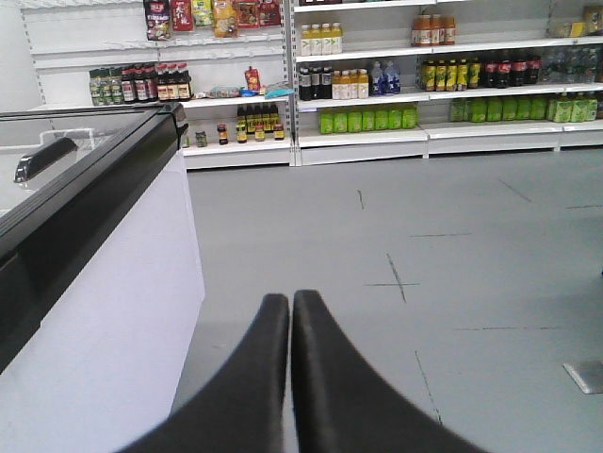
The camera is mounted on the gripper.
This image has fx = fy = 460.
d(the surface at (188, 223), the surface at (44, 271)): 0.65 meters
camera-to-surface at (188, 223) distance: 1.10 meters
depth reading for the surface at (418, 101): 3.38 meters
